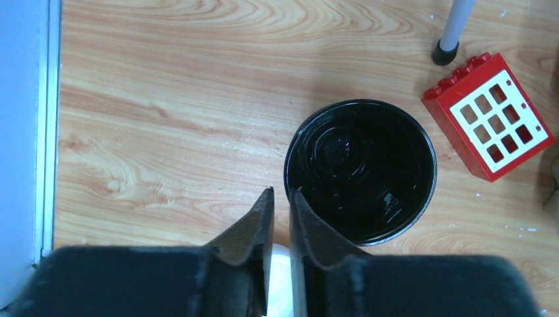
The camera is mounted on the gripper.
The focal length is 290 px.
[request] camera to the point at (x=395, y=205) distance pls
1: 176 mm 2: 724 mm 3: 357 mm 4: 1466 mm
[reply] 1
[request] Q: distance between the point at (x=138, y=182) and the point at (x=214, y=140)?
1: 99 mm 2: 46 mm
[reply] 1
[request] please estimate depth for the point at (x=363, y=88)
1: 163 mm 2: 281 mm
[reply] 2
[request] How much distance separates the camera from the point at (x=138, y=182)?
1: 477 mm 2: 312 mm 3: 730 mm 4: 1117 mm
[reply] 2
